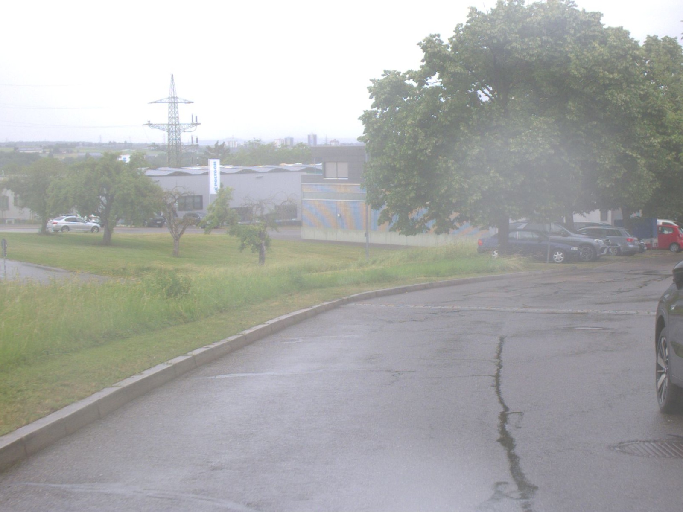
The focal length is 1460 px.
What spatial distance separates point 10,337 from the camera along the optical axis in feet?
46.9

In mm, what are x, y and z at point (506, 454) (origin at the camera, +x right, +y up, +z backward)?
(1161, -1388, -10272)

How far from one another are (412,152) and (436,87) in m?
2.50

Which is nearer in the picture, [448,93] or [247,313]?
[247,313]

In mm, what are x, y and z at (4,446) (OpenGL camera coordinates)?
(-2181, -1223, -9489)

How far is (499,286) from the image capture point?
35235mm

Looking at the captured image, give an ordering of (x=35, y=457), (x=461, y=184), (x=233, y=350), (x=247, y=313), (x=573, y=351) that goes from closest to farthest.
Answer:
(x=35, y=457) → (x=233, y=350) → (x=573, y=351) → (x=247, y=313) → (x=461, y=184)

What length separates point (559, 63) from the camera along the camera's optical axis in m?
49.1

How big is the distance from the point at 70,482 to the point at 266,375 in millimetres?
6382

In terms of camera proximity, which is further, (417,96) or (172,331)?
(417,96)

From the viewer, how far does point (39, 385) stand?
1263cm

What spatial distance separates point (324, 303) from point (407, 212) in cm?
2190

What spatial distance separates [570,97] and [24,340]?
38.2 metres

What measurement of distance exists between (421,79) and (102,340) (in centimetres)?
3276

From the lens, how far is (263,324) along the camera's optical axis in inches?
837

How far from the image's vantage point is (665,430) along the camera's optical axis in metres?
11.4

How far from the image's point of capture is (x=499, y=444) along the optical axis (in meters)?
10.7

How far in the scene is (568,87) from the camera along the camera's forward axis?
5113 centimetres

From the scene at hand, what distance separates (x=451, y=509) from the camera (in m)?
8.16

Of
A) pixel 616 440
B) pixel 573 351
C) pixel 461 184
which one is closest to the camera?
pixel 616 440

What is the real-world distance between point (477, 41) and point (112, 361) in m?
34.8

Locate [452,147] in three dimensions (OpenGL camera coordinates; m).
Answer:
(3.65, 3.54, -47.90)

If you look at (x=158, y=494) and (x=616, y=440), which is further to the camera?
(x=616, y=440)
